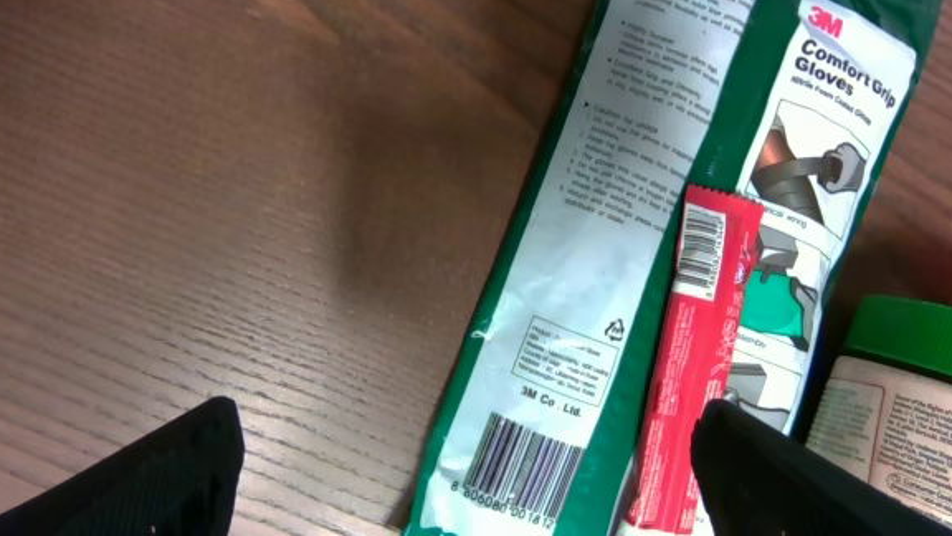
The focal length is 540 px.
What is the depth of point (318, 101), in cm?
19.3
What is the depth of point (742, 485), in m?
0.080
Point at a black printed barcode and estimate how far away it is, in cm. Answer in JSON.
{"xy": [523, 469], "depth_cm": 19.1}
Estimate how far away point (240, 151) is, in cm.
18.9
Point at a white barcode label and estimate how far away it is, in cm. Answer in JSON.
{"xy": [703, 227], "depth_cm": 19.4}
